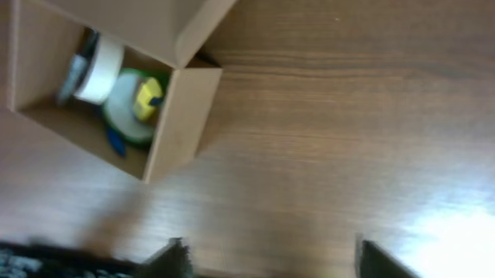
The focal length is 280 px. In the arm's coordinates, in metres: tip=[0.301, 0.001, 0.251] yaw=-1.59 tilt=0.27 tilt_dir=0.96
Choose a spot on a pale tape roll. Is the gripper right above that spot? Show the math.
Pale tape roll: pixel (92, 91)
Going straight down, the gripper lands at: (324, 123)
Offset right in the image ≈ -0.250 m
Offset up in the image ≈ 0.038 m
Image right, in the arm's axes = (cos(yaw), sin(yaw)) = (cos(-1.59), sin(-1.59)) = (-0.019, -1.000)
Image up, in the arm's axes = (-sin(yaw), cos(yaw)) = (1.000, -0.019)
Move = offset right × image right + offset up × image up = -0.250 × (-0.019, -1.000) + 0.038 × (1.000, -0.019) = (0.043, 0.249) m
New position = tip + move = (0.301, 0.001) + (0.043, 0.249) = (0.344, 0.250) m
Length of the move = √(0.043² + 0.249²) = 0.253 m
Lined up (within 0.02 m)? 0.253 ≥ 0.02, so no
